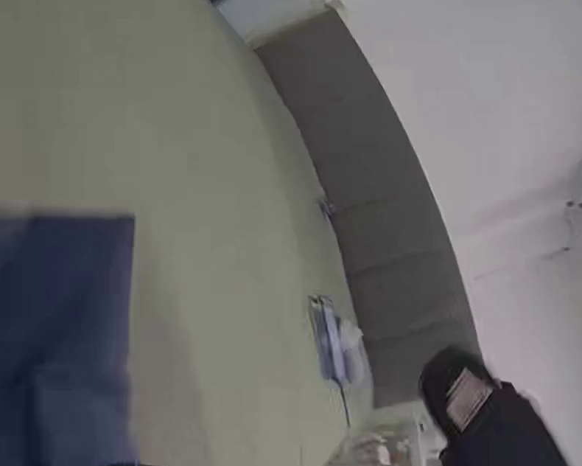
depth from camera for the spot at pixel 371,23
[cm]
145.3 centimeters

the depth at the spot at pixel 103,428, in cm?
16.3 centimeters

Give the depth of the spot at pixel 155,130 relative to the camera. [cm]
35.1 centimeters

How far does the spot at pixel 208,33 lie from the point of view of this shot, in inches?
29.4 inches

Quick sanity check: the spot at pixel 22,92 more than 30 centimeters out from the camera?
no

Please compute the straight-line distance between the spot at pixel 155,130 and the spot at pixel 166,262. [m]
0.130 meters

